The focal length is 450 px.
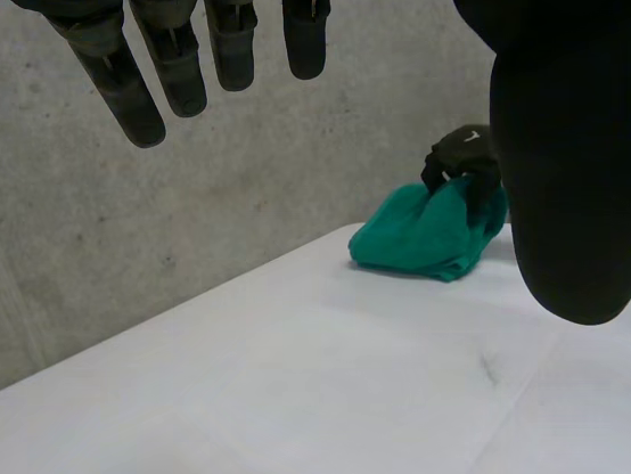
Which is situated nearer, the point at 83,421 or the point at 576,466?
the point at 576,466

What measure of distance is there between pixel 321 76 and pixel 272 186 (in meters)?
0.27

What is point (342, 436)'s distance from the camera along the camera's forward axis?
342mm

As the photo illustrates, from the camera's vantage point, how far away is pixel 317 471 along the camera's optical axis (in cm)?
31.4

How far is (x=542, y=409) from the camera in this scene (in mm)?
327

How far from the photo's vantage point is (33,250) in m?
0.59

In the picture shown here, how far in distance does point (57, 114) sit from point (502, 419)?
63.1cm

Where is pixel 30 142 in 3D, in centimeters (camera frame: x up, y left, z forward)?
(12.1, 36.9, 57.9)

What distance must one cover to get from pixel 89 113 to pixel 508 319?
60.2cm

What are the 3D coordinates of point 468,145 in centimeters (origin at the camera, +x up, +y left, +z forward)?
(12.0, -20.1, 58.5)

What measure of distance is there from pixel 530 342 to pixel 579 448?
0.13 m

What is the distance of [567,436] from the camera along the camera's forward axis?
297 millimetres

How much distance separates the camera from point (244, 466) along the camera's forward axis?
0.33 m

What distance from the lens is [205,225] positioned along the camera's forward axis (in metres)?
0.76

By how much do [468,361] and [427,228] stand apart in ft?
0.86

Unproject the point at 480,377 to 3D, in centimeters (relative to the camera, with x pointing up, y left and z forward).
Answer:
(-12.0, -14.1, 37.7)

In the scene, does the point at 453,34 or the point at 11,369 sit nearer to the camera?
the point at 11,369

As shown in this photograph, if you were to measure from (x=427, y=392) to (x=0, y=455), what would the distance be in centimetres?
40.4

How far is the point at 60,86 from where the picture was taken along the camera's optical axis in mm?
602

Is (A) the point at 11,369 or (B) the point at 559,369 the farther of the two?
(A) the point at 11,369

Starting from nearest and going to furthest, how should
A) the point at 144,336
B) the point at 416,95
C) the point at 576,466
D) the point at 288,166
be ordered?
the point at 576,466, the point at 144,336, the point at 288,166, the point at 416,95

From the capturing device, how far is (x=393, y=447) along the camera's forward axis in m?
0.32

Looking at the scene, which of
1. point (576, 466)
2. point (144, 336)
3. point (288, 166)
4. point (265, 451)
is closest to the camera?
point (576, 466)
